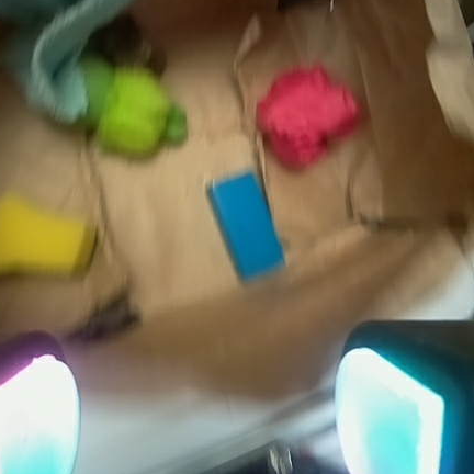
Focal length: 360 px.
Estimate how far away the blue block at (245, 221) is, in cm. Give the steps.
Real span ≈ 6.6 cm
Endpoints: (229, 178), (265, 273)
Apparent span = √((265 − 229)² + (273 − 178)²) = 102 px
Depth = focal length × real span ÷ apparent span = 360 × 6.6 ÷ 102 = 23.3 cm
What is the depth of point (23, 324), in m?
0.215
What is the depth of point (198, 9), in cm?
23.5
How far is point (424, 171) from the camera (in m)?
0.200
